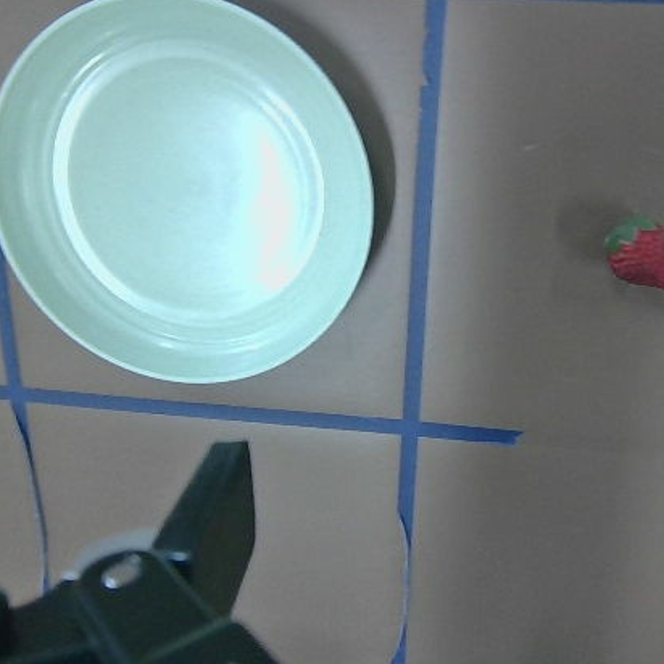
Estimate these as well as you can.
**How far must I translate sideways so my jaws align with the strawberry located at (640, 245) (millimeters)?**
My estimate is 86 mm to the right.

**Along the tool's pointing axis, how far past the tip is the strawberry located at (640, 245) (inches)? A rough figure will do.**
Still 8 in.

